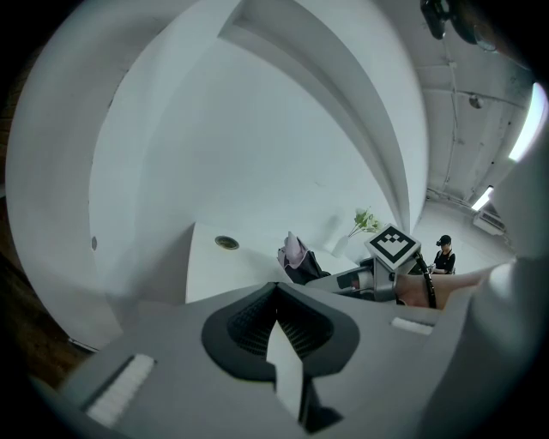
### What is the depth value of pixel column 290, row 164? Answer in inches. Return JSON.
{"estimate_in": 17.0}

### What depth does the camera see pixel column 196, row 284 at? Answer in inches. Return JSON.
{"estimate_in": 7.0}

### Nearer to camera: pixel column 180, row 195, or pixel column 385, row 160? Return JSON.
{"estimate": "pixel column 180, row 195"}

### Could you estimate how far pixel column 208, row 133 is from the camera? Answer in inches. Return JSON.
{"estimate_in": 11.4}

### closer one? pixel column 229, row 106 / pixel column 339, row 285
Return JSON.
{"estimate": "pixel column 339, row 285"}

